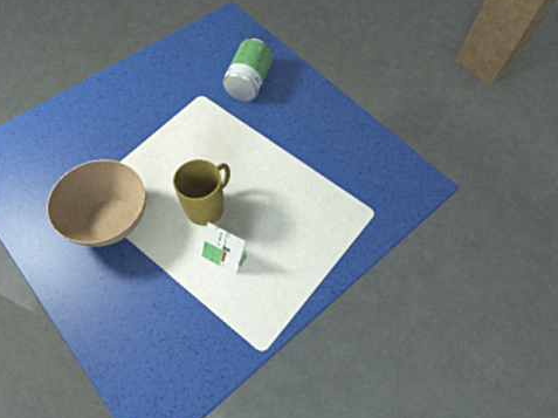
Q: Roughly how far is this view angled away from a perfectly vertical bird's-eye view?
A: about 28°
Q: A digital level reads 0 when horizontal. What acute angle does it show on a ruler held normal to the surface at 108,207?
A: about 89°
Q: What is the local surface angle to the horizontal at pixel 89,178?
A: about 65°
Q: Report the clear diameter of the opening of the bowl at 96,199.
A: about 15.2 cm
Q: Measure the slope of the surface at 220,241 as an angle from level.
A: about 61°
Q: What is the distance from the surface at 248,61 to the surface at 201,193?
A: about 28.4 cm
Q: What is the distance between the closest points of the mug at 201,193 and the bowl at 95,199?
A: about 5.0 cm
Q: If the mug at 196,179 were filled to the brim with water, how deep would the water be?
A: about 9.4 cm
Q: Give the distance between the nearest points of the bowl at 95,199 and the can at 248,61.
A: about 26.9 cm
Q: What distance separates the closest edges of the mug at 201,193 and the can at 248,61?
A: about 19.9 cm
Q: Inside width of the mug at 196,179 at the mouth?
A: about 7.2 cm
